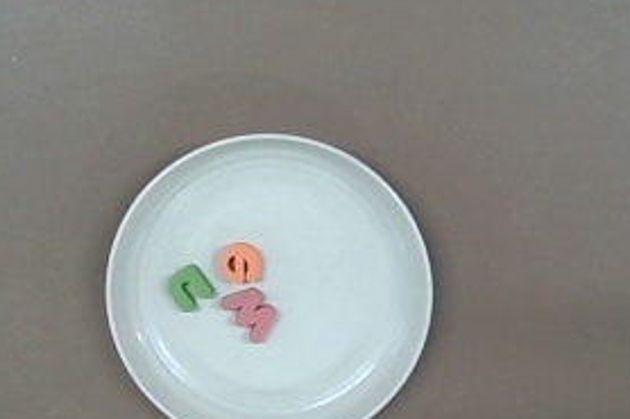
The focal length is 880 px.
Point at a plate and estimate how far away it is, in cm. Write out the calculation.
Position in the image: (341, 270)
Edge pixels: (107, 292), (431, 292)
Size in the image = 431 - 107 = 324 px
Actual size ≈ 19.9 cm
Depth = focal length × actual size / size in the image = 880 × 19.9 / 324 = 54.0 cm
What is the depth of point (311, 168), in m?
0.54
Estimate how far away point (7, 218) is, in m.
0.55
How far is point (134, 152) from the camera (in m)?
0.54
